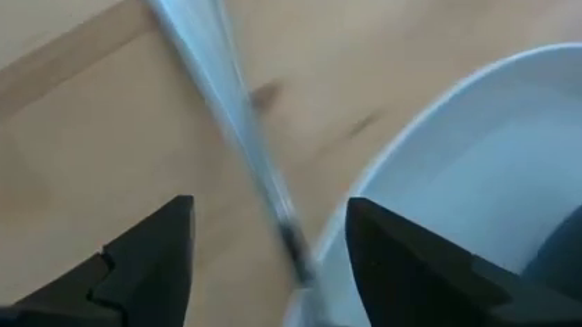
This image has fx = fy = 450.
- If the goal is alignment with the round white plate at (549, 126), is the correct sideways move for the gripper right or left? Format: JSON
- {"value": "right"}
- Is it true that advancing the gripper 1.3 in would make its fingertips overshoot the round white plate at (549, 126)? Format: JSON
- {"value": false}
